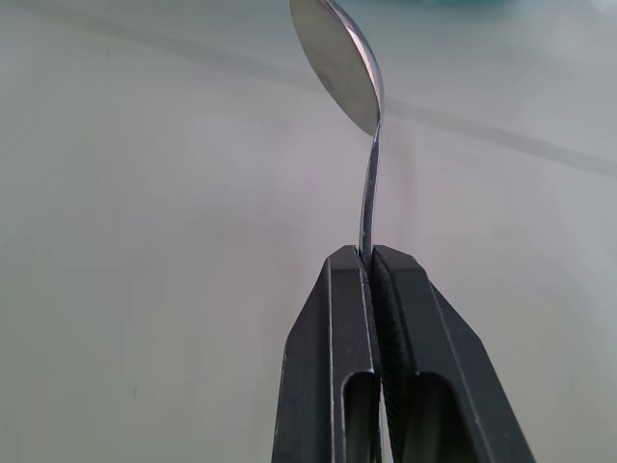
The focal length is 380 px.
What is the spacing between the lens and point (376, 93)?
0.104 meters

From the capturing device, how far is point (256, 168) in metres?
0.151

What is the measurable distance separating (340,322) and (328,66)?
0.079 metres

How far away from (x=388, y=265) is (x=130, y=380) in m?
0.083

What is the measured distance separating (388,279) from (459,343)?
0.017 metres

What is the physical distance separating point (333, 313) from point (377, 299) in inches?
0.56

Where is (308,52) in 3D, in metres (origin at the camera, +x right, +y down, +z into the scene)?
(0.001, -0.053, 0.113)

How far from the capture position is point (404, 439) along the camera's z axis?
0.207ft

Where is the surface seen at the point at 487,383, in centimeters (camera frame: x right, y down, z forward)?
(2.8, 2.3, 5.8)

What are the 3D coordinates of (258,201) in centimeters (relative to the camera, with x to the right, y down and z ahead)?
(-1.8, -1.2, 14.4)

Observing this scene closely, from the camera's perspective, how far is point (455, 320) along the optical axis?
0.065 meters

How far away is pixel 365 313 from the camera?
0.221ft

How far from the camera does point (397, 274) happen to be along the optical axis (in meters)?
0.074

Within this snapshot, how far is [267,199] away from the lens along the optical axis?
145 millimetres

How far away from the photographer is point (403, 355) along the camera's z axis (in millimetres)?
61

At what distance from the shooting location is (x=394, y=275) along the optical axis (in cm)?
7.4
